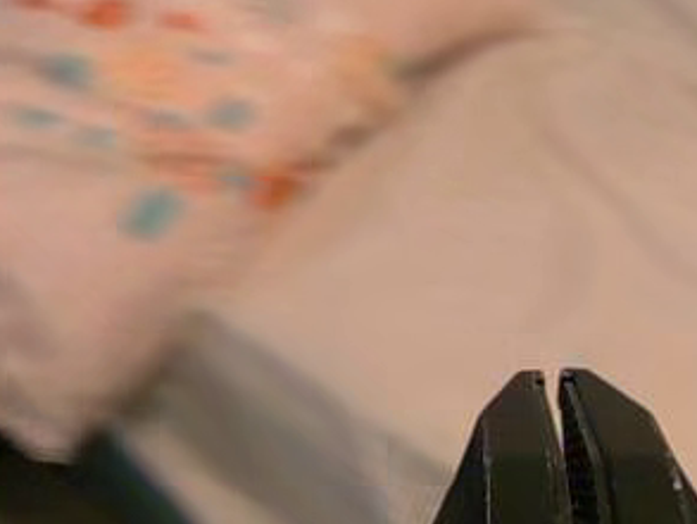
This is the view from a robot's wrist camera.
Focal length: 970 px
(1) Compute the depth of the surface at (58,448) in camera coordinates.
Solution: 635 mm.
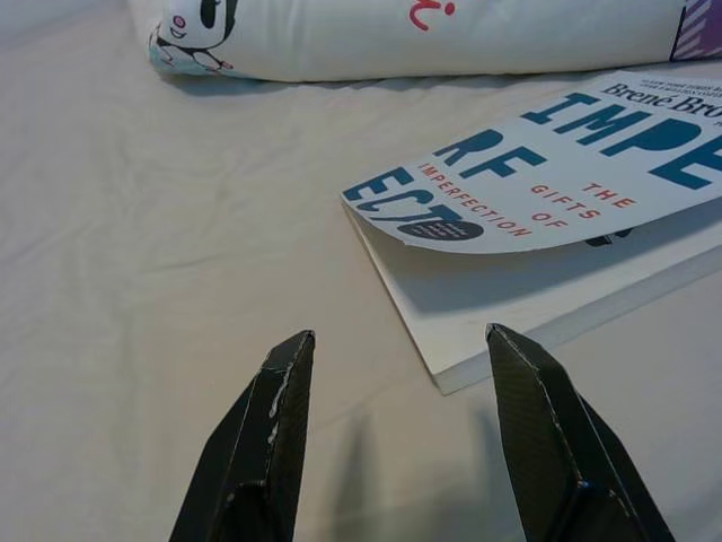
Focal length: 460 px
(2) Compute the depth of the surface at (112,451) in camera coordinates.
Solution: 206 mm.
